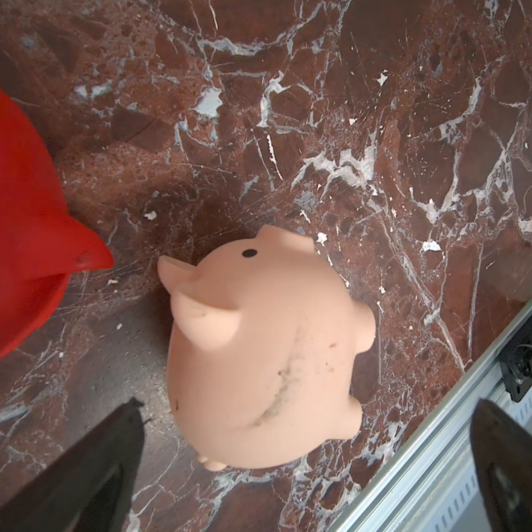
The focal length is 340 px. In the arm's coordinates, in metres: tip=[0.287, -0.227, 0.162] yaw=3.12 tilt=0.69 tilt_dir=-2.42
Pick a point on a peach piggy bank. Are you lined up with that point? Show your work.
Peach piggy bank: pixel (271, 330)
Spot straight below the gripper: (231, 349)
Error right in the image ≈ 0.016 m
Error up in the image ≈ 0.006 m
Image right, in the arm's axes = (cos(yaw), sin(yaw)) = (cos(3.12), sin(3.12)) = (-1.000, 0.022)
Image up, in the arm's axes = (-sin(yaw), cos(yaw)) = (-0.022, -1.000)
Move = error right × image right + error up × image up = 0.016 × (-1.000, 0.022) + 0.006 × (-0.022, -1.000) = (-0.016, -0.006) m
Target = tip + move = (0.287, -0.227) + (-0.016, -0.006) = (0.271, -0.233) m
Distance to move = √((-0.016)² + (-0.006)²) = 0.017 m
Lined up (within 0.02 m)? 0.017 < 0.02, so yes
